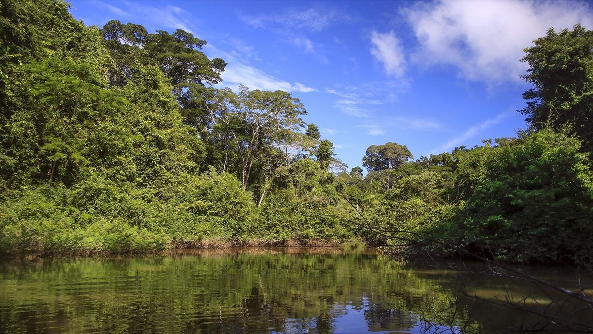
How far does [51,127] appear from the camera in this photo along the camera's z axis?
65.6 ft

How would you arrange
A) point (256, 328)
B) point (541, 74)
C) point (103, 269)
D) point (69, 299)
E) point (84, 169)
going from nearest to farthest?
1. point (256, 328)
2. point (69, 299)
3. point (103, 269)
4. point (84, 169)
5. point (541, 74)

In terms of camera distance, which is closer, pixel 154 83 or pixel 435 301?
pixel 435 301

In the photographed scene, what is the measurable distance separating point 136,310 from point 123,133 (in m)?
18.1

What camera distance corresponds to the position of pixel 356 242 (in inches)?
1335

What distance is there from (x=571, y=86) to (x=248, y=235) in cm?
2326

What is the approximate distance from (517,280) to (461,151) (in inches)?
1099

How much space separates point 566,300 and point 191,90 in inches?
1252

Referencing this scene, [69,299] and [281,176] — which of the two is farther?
[281,176]

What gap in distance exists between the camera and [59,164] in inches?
827

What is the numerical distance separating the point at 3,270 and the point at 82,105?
1205 centimetres

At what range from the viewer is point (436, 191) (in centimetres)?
2495

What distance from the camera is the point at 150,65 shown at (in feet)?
96.4

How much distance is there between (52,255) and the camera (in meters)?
16.0

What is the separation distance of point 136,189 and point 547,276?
834 inches

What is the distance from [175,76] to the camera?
1398 inches

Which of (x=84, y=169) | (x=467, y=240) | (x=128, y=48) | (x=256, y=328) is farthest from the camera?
(x=128, y=48)

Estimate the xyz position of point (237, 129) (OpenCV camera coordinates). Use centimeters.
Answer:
(-515, -330, 3375)

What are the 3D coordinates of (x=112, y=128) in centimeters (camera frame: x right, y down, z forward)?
(-1055, -219, 2206)

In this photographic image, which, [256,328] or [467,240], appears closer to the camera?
[256,328]

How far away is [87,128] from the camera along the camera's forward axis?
21688 mm

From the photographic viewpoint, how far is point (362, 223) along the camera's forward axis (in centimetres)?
368

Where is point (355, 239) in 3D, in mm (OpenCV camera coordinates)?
(4868, 5947, 31656)
